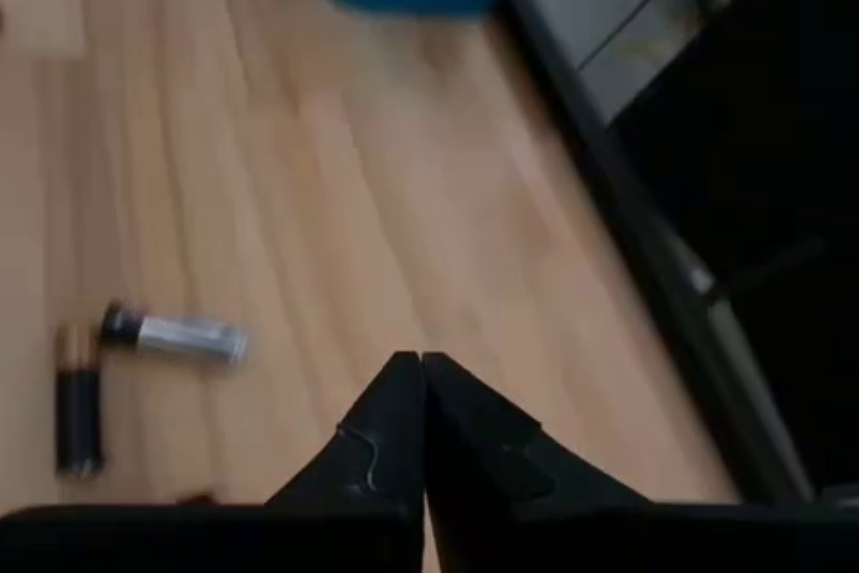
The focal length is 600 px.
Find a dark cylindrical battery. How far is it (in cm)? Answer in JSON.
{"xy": [80, 381], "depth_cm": 19.0}
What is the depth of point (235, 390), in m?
0.216
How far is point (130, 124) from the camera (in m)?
0.256
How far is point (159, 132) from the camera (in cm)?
25.9
